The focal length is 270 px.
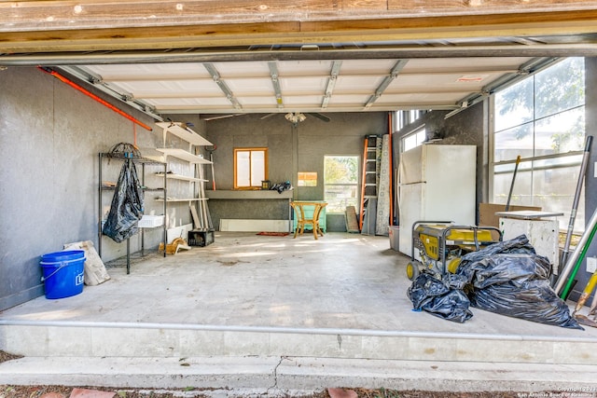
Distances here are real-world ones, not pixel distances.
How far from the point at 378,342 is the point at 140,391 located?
1.59 meters

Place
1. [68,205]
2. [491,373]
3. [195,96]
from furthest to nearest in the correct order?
[195,96], [68,205], [491,373]

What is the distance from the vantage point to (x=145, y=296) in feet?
8.44

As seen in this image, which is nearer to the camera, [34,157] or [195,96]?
[34,157]

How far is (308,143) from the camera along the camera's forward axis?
768cm

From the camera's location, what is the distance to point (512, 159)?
11.0 feet

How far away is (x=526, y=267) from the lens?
2.09m

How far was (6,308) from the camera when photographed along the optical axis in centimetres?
227

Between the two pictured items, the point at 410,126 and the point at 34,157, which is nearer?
the point at 34,157

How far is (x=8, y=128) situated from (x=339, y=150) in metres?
6.49

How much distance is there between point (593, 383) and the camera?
5.51ft

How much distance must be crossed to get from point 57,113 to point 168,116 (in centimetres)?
284

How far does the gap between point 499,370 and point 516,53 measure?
7.14ft

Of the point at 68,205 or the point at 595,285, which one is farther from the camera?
the point at 68,205

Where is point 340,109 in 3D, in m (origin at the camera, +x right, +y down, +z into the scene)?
(0.65, -1.38, 4.15)

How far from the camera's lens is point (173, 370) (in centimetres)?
181

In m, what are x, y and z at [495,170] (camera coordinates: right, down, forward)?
(2.68, -0.39, 3.67)

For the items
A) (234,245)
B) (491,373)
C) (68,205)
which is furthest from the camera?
(234,245)

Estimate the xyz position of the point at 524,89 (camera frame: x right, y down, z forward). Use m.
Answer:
(2.67, -1.30, 3.19)

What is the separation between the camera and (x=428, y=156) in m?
4.01

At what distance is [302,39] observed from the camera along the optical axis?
64.2 inches

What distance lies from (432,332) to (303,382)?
955mm

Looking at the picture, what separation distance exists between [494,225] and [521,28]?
2.66m
